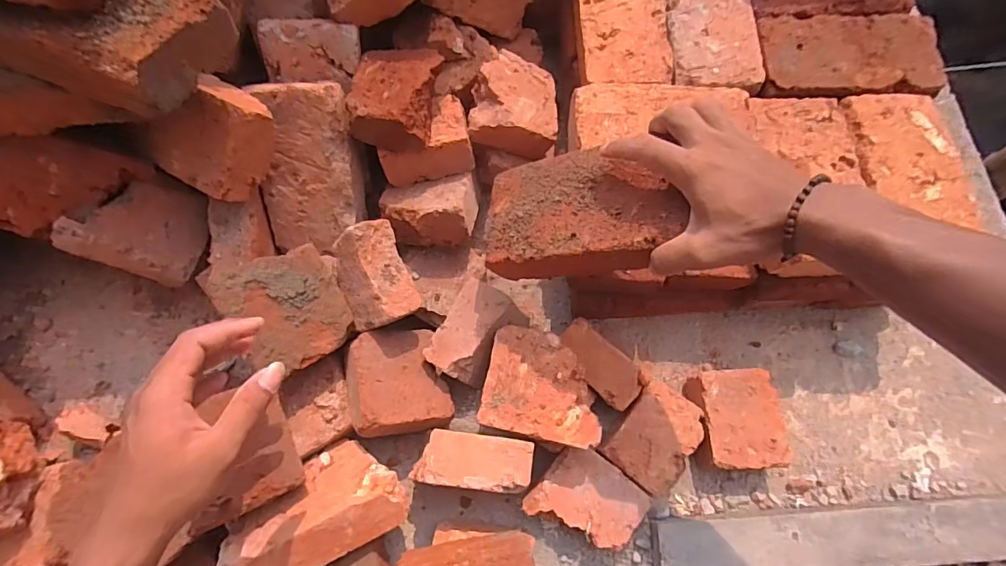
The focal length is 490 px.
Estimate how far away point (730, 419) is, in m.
0.518
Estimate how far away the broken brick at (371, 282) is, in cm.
51.2
